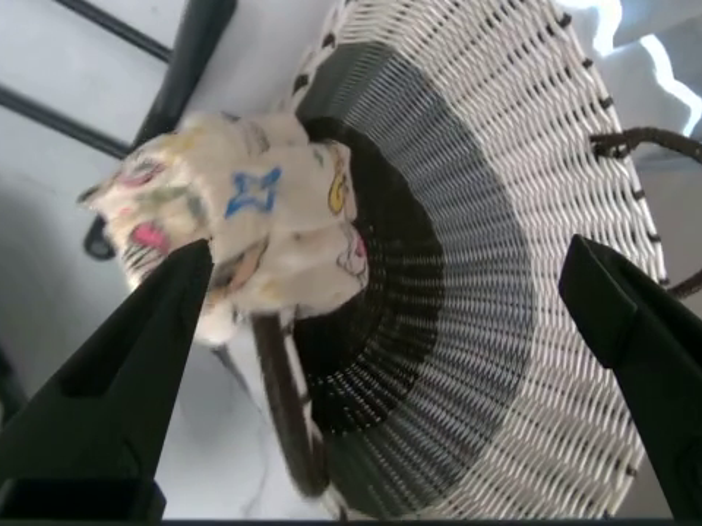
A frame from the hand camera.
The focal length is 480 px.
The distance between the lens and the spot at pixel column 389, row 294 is sixty-nine centimetres.
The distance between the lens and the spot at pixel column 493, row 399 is fifty-two centimetres.
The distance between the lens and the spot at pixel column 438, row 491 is forty-nine centimetres.
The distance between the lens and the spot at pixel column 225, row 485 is seventy centimetres.
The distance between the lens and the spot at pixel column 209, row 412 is sixty-eight centimetres.
